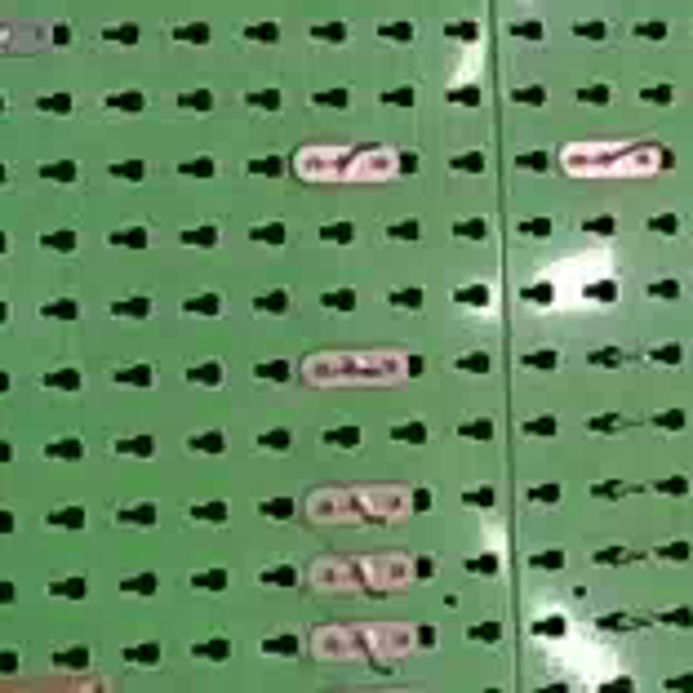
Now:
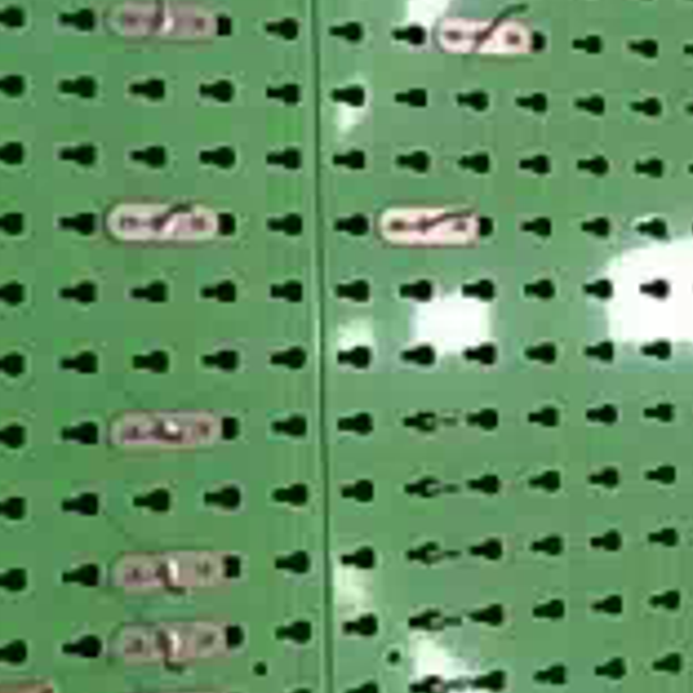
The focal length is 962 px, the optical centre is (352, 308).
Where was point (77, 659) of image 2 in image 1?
[273, 588]
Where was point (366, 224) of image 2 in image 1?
[546, 160]
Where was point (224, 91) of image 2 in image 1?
[403, 31]
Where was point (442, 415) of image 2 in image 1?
[625, 350]
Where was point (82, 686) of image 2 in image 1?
[279, 613]
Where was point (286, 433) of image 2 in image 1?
[470, 370]
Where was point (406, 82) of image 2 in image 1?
[584, 14]
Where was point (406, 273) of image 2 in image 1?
[588, 208]
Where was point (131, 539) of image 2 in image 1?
[322, 473]
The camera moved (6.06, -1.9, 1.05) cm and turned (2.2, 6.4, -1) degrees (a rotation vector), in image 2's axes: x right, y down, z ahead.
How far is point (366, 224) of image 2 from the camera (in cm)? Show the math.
In image 1: (546, 160)
Lens distortion: small
Corrected for the turn = (546, 160) rotated by (-2.2, -6.4, 1) degrees = (438, 202)
Disparity in x = 438 - 366 = 72 px
Pixels from centre = 438 - 352 = 86 px
Depth = (focal length · move right - pixels from centre · move ahead) / disparity = (962 · 6.06 - 86 · 1.05) / 72 = (5829.72 - 90.3) / 72 = 5739.42 / 72 = 79.7 cm
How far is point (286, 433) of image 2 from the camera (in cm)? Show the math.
In image 1: (470, 370)
Lens distortion: small
Corrected for the turn = (470, 370) rotated by (-2.2, -6.4, 1) degrees = (361, 408)
Disparity in x = 361 - 286 = 75 px
Pixels from centre = 361 - 352 = 9 px
Depth = (focal length · move right - pixels from centre · move ahead) / disparity = (962 · 6.06 - 9 · 1.05) / 75 = (5829.72 - 9.45) / 75 = 5820.27 / 75 = 77.6 cm
